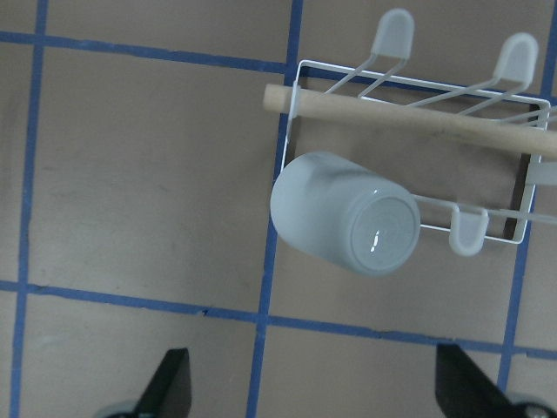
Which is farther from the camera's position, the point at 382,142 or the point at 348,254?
the point at 382,142

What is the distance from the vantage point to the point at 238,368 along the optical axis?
0.395 metres

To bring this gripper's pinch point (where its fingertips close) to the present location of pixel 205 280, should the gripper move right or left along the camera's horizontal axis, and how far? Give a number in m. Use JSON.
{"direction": "left", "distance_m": 0.083}

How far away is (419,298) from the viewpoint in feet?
1.261

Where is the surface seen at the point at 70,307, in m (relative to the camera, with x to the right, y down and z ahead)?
(-0.204, 0.096, 0.395)

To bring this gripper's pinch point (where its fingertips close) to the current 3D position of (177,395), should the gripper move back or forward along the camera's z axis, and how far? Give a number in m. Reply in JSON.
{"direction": "back", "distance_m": 0.031}

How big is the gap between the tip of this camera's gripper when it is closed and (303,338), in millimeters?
240

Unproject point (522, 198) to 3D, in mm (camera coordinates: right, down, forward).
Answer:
(223, -10, 372)

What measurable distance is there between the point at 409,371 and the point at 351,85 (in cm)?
27.6

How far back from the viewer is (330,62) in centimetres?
36.8

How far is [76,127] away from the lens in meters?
0.380

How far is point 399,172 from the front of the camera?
1.228 feet

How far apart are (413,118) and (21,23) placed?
0.375 meters

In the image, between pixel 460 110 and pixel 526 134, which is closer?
pixel 526 134

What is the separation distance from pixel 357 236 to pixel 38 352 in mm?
356

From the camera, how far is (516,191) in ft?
1.221

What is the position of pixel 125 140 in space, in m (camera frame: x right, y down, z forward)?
(-0.145, -0.064, 0.380)

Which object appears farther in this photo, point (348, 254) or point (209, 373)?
point (209, 373)

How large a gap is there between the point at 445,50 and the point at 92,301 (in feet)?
1.331

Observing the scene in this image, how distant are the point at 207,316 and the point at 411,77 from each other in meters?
0.294

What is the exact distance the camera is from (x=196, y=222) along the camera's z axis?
38.4cm

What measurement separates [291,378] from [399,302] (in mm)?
127

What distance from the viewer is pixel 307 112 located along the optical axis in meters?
0.206

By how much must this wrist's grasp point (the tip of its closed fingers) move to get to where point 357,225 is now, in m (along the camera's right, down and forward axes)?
(0.031, -0.049, 0.062)

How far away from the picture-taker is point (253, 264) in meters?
0.386
